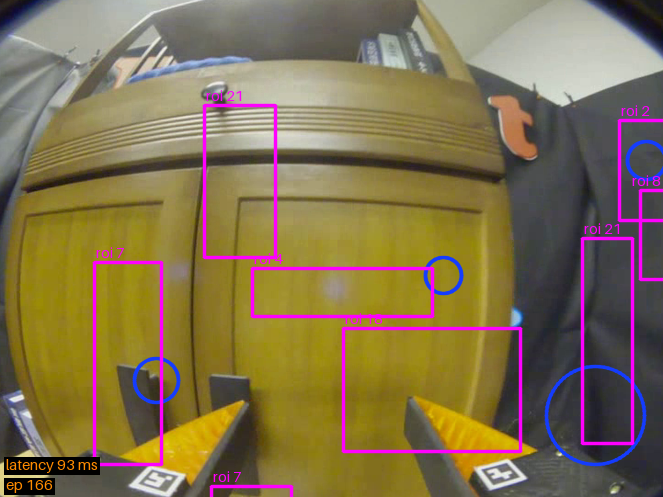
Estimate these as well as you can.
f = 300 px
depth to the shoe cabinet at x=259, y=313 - 218 mm
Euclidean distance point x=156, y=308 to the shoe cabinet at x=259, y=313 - 90 mm
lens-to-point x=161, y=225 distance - 221 mm
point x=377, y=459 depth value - 207 mm
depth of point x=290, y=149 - 236 mm
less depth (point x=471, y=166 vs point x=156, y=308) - Point x=156, y=308
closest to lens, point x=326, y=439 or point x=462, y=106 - Point x=326, y=439
